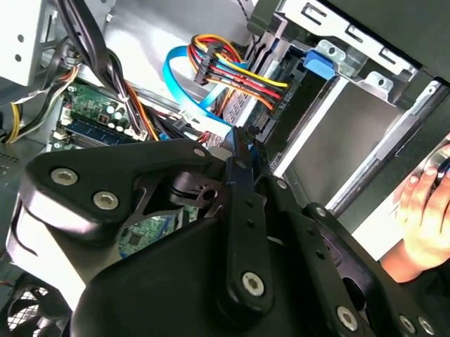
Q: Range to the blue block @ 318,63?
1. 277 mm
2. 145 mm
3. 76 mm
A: 2. 145 mm
